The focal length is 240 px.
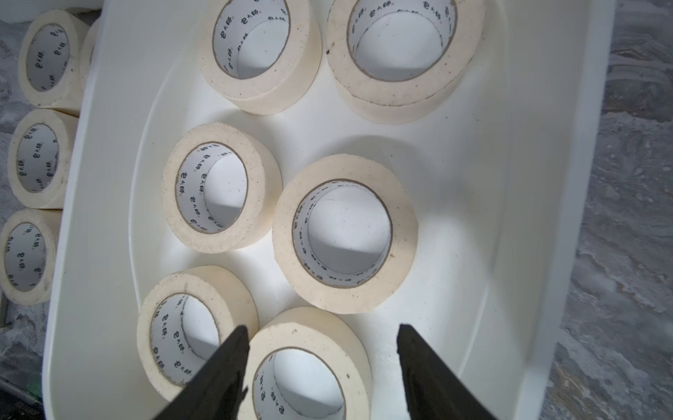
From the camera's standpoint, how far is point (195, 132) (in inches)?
8.72

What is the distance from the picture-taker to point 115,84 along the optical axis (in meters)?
0.196

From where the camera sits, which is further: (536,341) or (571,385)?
(571,385)

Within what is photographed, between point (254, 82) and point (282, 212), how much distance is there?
0.373 feet

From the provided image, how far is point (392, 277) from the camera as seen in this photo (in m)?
0.180

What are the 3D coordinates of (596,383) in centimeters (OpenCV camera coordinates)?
(19.2, 12.0, 18.8)

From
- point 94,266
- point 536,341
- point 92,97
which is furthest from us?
point 94,266

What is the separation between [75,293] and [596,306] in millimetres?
421

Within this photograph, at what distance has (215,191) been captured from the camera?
0.838ft

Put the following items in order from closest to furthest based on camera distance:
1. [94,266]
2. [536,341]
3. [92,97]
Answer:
1. [536,341]
2. [92,97]
3. [94,266]

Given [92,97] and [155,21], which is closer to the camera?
[92,97]

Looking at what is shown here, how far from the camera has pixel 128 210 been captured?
22.4 cm

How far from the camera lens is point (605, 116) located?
0.193 m

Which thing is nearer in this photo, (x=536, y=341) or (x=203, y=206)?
(x=536, y=341)

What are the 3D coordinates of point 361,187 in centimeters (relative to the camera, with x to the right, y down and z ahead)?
(2.0, -1.7, 19.4)

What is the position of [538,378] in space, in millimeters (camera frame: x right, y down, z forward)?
(93, 72, 115)

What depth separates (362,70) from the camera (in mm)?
188

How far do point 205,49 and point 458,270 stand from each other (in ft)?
0.981

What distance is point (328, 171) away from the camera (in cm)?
19.2

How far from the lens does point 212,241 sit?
21.4 cm

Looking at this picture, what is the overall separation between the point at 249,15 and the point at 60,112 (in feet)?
0.916

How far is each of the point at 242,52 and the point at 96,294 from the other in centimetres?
26.7

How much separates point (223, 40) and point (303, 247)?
21.2 cm
